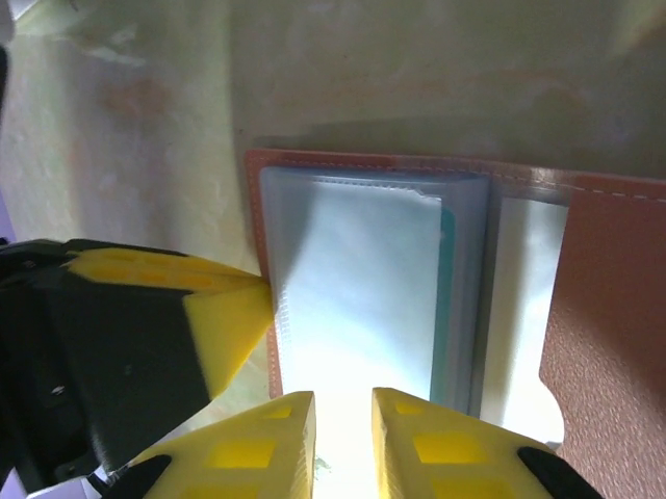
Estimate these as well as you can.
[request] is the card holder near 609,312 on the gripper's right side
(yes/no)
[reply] yes
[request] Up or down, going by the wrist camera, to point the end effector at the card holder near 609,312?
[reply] up
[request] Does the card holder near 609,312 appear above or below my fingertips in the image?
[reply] above
